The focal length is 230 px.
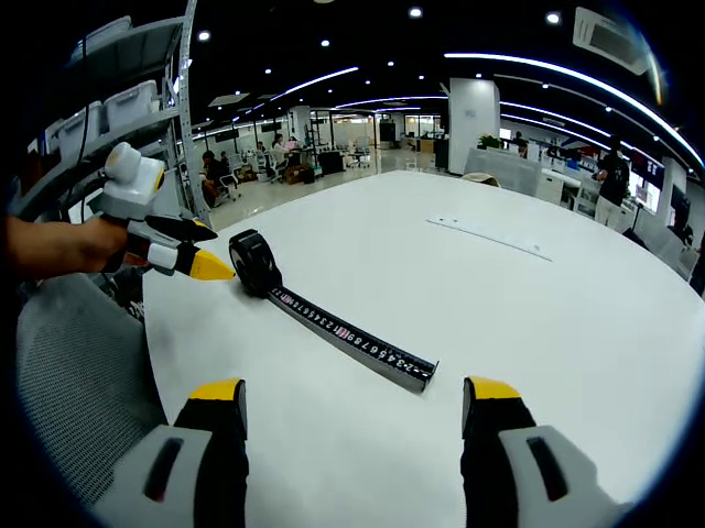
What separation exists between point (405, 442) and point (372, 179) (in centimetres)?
94.5

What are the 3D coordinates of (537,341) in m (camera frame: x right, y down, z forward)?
(0.215, 0.082, 0.208)

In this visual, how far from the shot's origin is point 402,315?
272mm

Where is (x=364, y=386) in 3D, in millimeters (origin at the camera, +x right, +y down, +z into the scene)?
(7, 104, 196)

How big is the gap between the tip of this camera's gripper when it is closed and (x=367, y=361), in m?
0.09

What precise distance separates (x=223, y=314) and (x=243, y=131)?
6.86m

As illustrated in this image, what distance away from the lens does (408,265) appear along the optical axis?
0.36 meters

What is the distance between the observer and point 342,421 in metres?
0.17

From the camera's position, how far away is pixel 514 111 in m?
3.85

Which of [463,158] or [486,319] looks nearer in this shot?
[486,319]

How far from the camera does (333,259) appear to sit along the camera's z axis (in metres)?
0.39

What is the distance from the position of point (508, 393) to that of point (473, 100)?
5.91 metres

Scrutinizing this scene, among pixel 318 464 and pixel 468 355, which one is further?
pixel 468 355

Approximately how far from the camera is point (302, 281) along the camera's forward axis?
1.124 ft

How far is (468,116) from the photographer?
12.871 ft

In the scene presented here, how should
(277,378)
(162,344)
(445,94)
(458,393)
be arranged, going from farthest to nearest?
(445,94), (162,344), (277,378), (458,393)

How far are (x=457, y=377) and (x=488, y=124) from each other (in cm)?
564.3

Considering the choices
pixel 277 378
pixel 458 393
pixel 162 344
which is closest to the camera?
pixel 458 393

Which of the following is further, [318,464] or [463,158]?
[463,158]

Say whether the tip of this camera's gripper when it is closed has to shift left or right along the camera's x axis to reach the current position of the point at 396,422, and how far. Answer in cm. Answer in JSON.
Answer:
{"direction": "right", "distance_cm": 2.9}

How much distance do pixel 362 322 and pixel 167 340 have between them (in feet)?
0.91

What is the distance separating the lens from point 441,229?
47.2 centimetres

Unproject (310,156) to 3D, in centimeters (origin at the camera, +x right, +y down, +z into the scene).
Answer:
(-105.4, -263.5, 474.0)

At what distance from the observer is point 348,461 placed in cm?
13.7

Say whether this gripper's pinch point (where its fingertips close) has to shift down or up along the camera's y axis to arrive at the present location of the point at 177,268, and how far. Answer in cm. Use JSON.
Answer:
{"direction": "up", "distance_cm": 6.6}

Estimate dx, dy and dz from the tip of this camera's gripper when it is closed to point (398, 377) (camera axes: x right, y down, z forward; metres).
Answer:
(0.034, 0.034, 0.070)

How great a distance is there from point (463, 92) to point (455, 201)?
5.40 metres
